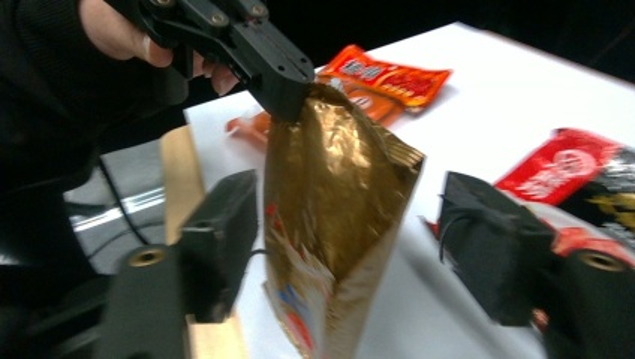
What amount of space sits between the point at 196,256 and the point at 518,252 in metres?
0.07

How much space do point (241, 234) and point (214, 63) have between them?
0.13 metres

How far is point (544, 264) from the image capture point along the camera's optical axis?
6.8cm

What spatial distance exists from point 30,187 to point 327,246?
0.36 m

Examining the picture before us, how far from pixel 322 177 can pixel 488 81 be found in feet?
1.37

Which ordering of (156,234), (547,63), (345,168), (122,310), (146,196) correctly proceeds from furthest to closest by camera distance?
(146,196), (156,234), (547,63), (345,168), (122,310)

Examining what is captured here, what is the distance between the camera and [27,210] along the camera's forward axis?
1.126 ft

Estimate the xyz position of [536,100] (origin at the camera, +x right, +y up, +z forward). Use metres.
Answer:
(0.266, 0.094, 0.390)

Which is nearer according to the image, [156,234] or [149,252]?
[149,252]

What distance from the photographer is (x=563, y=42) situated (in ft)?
4.02

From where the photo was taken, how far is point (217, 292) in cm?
7.0

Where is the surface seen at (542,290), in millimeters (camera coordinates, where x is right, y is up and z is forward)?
(47, -24, 68)

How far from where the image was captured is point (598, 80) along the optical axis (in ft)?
1.32

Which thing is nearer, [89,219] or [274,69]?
[274,69]

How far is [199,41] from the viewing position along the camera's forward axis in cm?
13.7

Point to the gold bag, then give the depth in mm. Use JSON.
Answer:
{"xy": [330, 217], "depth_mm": 110}

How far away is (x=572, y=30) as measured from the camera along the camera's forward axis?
118.9cm

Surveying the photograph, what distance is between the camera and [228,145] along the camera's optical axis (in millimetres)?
414
